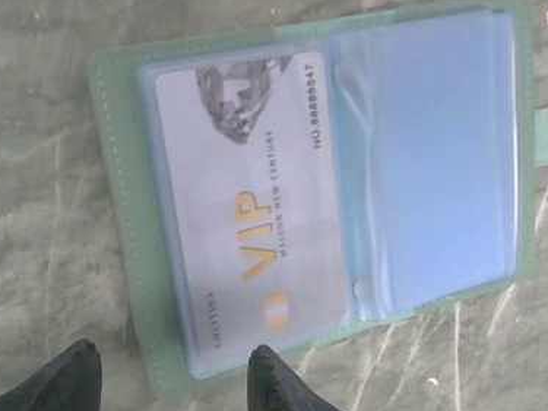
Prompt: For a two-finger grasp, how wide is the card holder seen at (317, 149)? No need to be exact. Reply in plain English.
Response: roughly 10 centimetres

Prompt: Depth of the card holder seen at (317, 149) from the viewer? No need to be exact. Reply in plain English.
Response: I'd estimate 20 centimetres.

